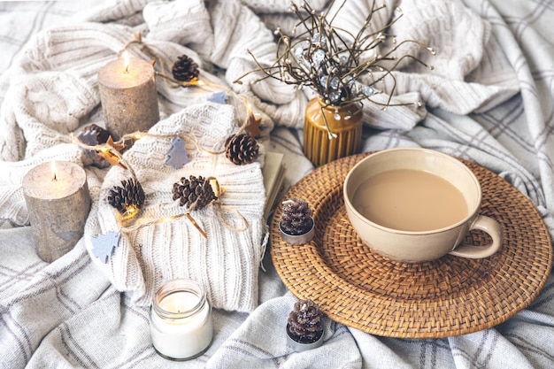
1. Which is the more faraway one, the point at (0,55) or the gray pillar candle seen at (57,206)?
the point at (0,55)
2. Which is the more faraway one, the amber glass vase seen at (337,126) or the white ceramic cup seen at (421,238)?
the amber glass vase
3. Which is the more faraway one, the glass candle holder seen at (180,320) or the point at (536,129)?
the point at (536,129)
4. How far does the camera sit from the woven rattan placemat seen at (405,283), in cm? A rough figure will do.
112 centimetres
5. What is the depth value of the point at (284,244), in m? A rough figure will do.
1.16 metres
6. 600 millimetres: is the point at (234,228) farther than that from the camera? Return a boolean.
true
